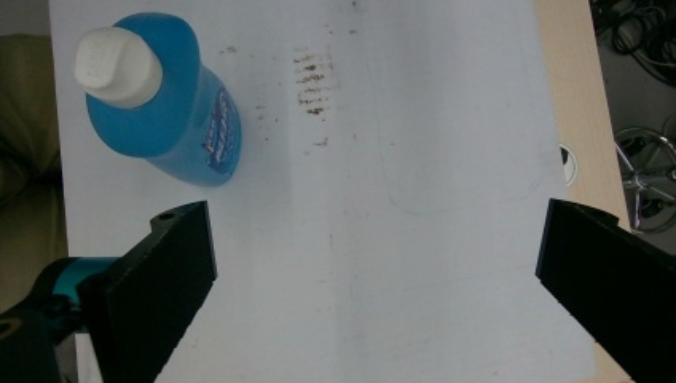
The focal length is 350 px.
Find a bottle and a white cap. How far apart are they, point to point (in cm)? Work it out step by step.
Bottle: at (160, 106), depth ≈ 16.7 cm
White cap: at (118, 67), depth ≈ 13.8 cm
Offset in the image plane ≈ 0.9 cm
Depth offset = 16.7 − 13.8 = 2.9 cm
Straight-line distance = √(offset in the image plane² + depth offset²) = √(0.9² + 2.9²) = 3.0 cm
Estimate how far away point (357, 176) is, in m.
0.348
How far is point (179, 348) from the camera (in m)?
0.311
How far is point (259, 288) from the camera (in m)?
0.326
